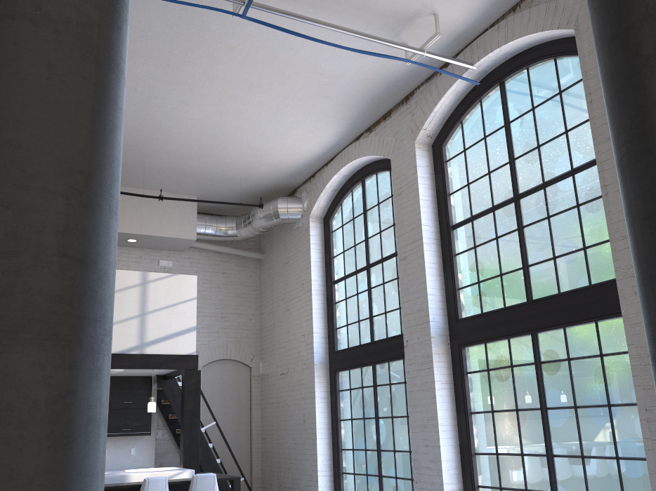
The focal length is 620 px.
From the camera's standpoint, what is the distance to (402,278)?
25.1 feet

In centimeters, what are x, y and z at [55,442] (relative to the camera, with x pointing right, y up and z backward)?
(-65, -47, -147)

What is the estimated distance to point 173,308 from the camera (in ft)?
27.5

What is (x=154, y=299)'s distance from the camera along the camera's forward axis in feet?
27.3

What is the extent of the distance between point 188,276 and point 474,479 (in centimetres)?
453

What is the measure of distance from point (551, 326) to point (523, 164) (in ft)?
5.60

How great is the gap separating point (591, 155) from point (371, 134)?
11.7ft

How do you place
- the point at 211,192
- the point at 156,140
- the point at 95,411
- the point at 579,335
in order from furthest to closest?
the point at 211,192 → the point at 156,140 → the point at 579,335 → the point at 95,411

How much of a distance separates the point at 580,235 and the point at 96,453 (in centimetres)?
506

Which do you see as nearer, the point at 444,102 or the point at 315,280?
the point at 444,102

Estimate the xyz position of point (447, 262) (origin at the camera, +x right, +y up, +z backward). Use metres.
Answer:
(1.40, -0.20, -7.30)

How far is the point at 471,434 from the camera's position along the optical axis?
263 inches

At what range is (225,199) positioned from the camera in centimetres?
1126

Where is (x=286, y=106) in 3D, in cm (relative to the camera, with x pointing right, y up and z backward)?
(-54, 180, -811)

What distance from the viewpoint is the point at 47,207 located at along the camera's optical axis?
1.58 meters

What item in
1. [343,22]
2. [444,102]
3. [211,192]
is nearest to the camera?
[343,22]

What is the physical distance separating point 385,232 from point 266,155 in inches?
89.5

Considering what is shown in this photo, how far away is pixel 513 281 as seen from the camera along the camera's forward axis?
6401 millimetres

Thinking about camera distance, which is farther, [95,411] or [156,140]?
[156,140]

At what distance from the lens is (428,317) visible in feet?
23.3

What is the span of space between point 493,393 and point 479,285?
3.79ft

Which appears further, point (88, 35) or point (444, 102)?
point (444, 102)

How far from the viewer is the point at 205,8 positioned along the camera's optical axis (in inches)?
220
